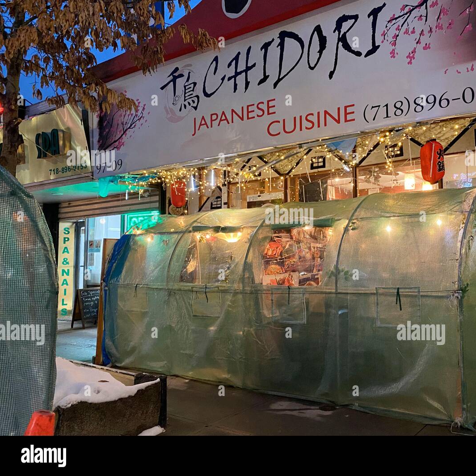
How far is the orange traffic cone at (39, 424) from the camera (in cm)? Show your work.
Edges: (25, 430), (54, 430)
Physical size ≈ 16.0 cm
Size in the image = 54 − 25 = 29 px
Focal length ≈ 460 px
Distance = focal length × physical size ÷ size in the image = 460 × 16.0 ÷ 29 = 253.8 cm
